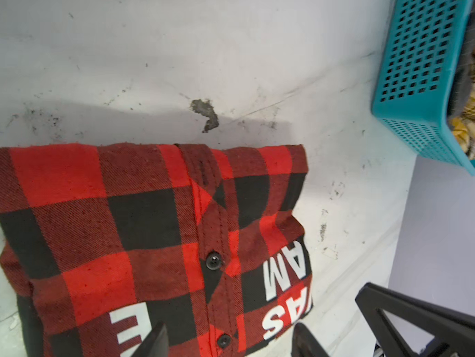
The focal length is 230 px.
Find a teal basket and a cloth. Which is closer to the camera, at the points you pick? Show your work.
Teal basket: pixel (428, 25), depth ≈ 32.2 cm
Cloth: pixel (115, 218), depth ≈ 14.6 cm
Compare the depths: 14.6 < 32.2
Answer: cloth
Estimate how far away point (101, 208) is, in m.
0.141
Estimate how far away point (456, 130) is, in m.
0.439
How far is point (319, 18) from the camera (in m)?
0.283
